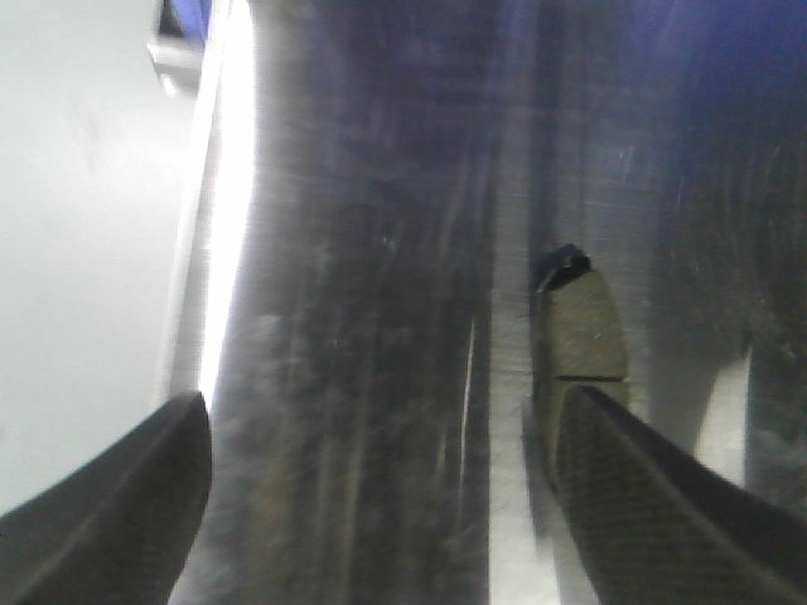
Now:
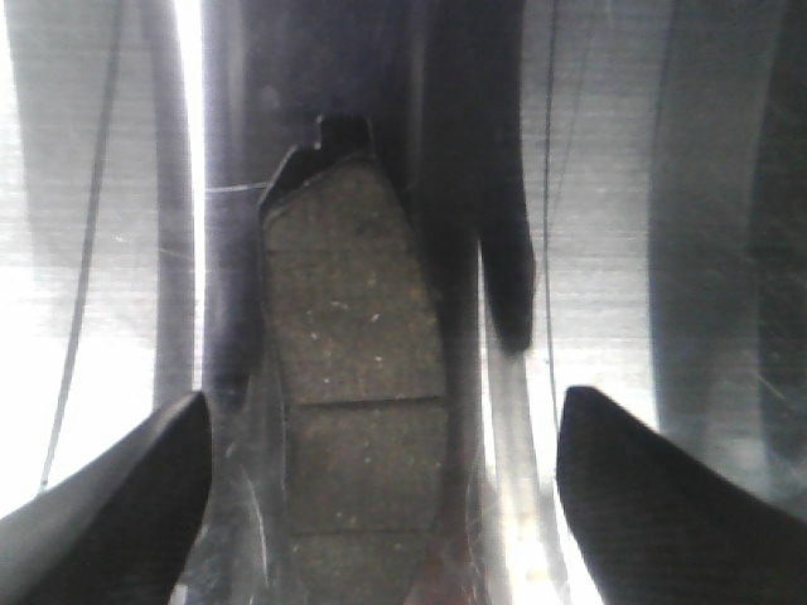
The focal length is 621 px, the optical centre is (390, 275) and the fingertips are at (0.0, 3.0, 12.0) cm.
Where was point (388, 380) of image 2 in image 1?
[602, 367]
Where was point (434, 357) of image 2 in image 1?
[623, 357]
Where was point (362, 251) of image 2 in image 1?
[593, 306]
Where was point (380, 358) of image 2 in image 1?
[598, 356]
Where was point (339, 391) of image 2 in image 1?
[580, 371]
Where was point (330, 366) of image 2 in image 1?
[576, 357]
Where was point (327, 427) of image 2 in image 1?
[574, 387]
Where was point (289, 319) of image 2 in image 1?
[559, 334]
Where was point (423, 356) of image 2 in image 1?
[618, 356]
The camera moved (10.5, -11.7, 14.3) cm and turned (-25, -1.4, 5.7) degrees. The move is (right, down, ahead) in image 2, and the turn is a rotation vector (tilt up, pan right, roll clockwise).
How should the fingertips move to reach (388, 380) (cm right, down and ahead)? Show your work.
Match in image 1: (602, 367)
Lens distortion: small
With the camera's turn undone = (602, 367) rotated by (25, 1.4, -5.7) degrees = (623, 66)
Shift in y = 66 - 380 = -314 px
Pixels from centre = 66 - 275 = -209 px
Depth = (focal length * move down - pixels from centre * move ahead) / shift = (621 * (-11.7) - (-209) * 14.3) / (-314) = (-7265.7 - (-2988.7)) / (-314) = -4277 / (-314) = 13.6 cm
Right of the camera = (x - centre x) * depth / focal length = (388 - 390) * 13.6 / 621 = 0.0 cm
Down from the camera = (y - centre y) * depth / focal length = (380 - 275) * 13.6 / 621 = 2.3 cm
Offset = (right, down, depth) - fingertips = (0.0, 2.3, 13.6) - (0.0, 3.0, 12.0) = (0.0, -0.7, 1.6) cm
If I closed now, would that point be between the fingertips? no
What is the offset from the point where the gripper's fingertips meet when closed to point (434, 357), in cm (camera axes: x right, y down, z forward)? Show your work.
Match in image 1: (623, 357)
Lens distortion: small
With the camera's turn undone = (623, 357) rotated by (25, 1.4, -5.7) degrees = (646, 53)
Shift in y = 53 - 357 = -304 px
Pixels from centre = 53 - 275 = -222 px
Depth = (focal length * move down - pixels from centre * move ahead) / shift = (621 * (-11.7) - (-222) * 14.3) / (-304) = (-7265.7 - (-3174.6)) / (-304) = -4091.1 / (-304) = 13.5 cm
Right of the camera = (x - centre x) * depth / focal length = (434 - 390) * 13.5 / 621 = 1.0 cm
Down from the camera = (y - centre y) * depth / focal length = (357 - 275) * 13.5 / 621 = 1.8 cm
Offset = (right, down, depth) - fingertips = (1.0, 1.8, 13.5) - (0.0, 3.0, 12.0) = (1.0, -1.2, 1.5) cm
If I closed now, would that point be between the fingertips? no
